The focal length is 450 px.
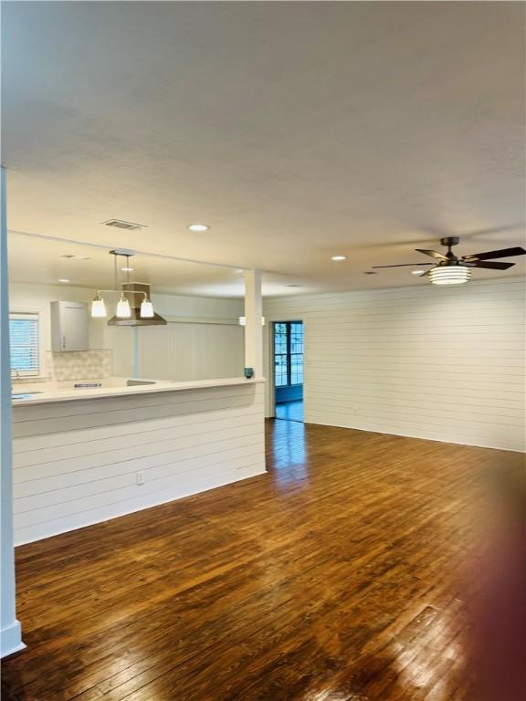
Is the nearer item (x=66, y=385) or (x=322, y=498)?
(x=322, y=498)

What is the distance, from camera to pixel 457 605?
8.97 ft

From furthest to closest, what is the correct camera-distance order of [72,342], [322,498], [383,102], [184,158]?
[72,342], [322,498], [184,158], [383,102]

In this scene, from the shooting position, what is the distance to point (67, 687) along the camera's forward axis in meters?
2.09

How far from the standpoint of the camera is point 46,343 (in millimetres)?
7086

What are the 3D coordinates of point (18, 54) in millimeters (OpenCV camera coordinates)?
(-791, -960, 1460)

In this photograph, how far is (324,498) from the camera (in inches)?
184

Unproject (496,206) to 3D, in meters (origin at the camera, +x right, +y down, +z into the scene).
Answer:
(1.65, -1.02, 3.19)

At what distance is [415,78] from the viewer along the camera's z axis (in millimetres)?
1615

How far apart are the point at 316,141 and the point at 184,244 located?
7.63 ft

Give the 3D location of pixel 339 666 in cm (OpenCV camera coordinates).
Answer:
(37, 155, 221)

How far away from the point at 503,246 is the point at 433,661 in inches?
152

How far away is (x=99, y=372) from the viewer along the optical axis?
7.66 m

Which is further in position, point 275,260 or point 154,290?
point 154,290

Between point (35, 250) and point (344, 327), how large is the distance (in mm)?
5694

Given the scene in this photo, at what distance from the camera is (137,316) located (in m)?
6.22

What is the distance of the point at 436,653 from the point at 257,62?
278 centimetres

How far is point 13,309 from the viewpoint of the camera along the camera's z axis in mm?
6715

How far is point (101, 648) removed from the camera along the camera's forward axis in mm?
2365

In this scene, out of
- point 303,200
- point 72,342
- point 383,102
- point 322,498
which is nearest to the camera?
point 383,102

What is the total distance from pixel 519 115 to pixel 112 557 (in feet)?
12.2

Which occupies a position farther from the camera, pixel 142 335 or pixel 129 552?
pixel 142 335

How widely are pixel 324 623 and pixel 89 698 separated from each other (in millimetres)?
1254
